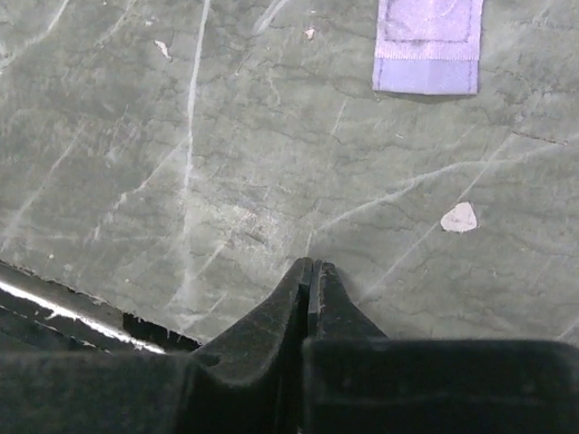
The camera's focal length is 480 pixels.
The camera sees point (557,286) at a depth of 13.6 cm.
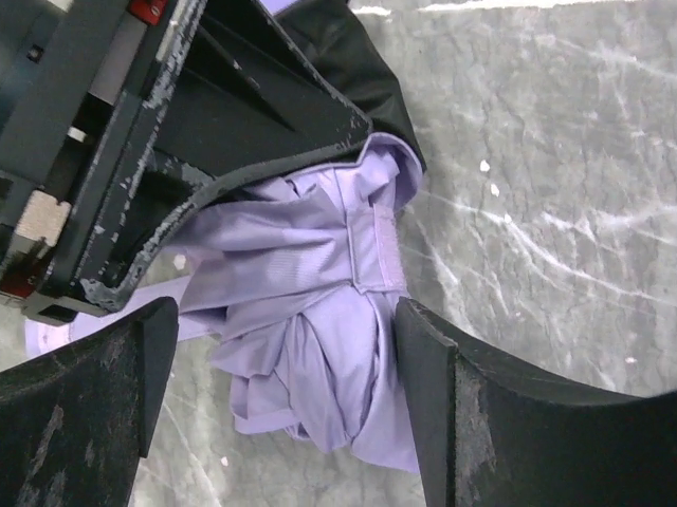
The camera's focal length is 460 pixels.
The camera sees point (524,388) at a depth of 7.5 cm.
